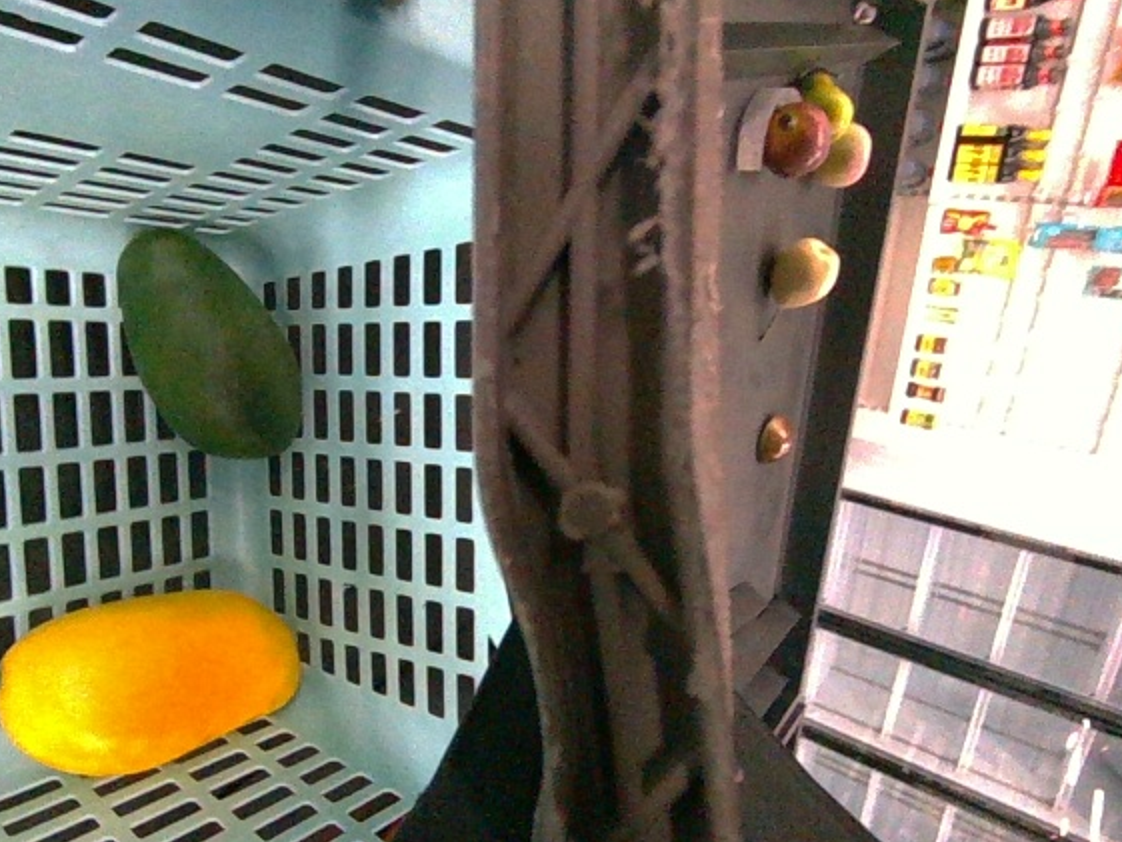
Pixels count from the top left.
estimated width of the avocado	0.056 m.
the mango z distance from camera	0.298 m.
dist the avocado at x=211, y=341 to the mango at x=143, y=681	0.131 m.
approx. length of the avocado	0.098 m.
